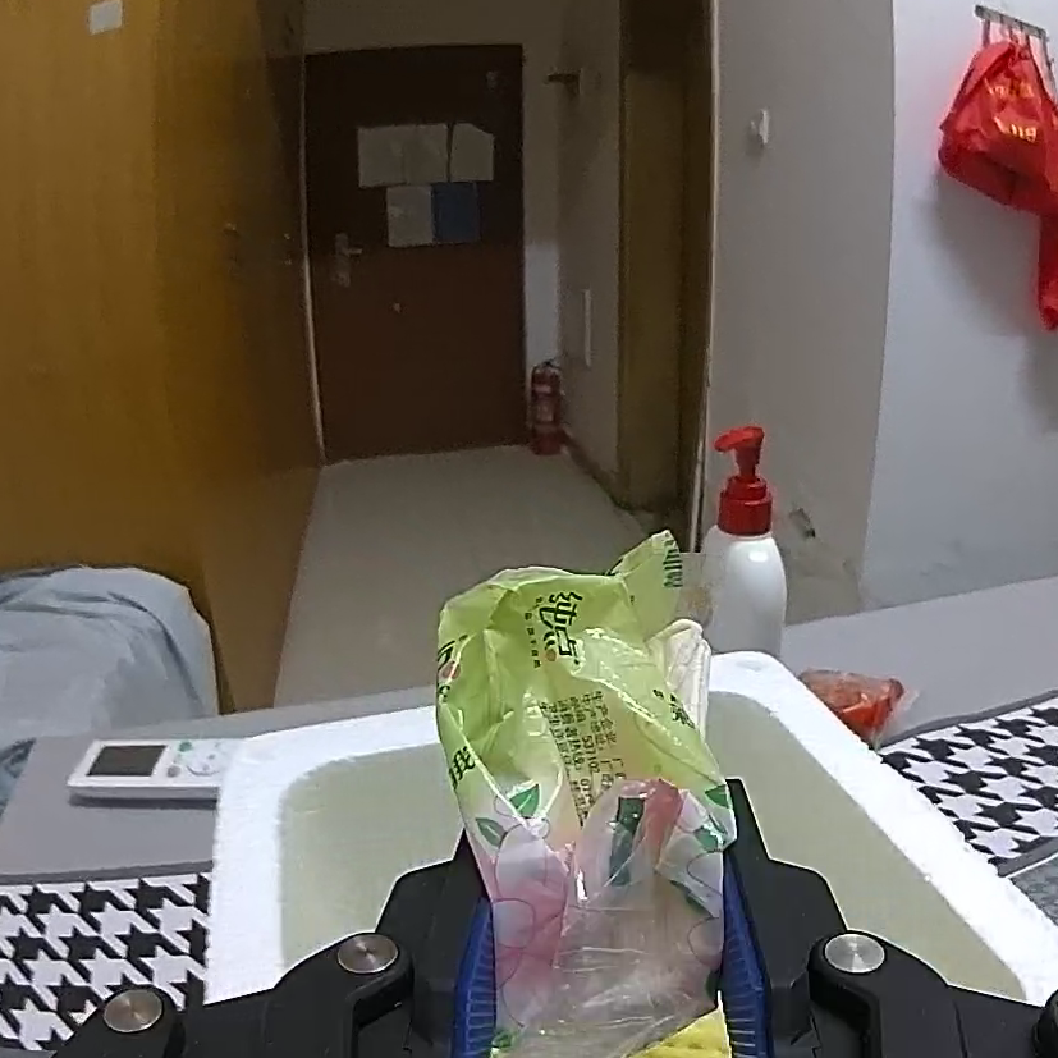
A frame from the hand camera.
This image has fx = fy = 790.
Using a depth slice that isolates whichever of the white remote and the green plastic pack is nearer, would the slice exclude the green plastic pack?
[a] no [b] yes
[a]
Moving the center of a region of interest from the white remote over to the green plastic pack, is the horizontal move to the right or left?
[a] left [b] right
[b]
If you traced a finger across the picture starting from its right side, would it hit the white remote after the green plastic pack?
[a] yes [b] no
[a]
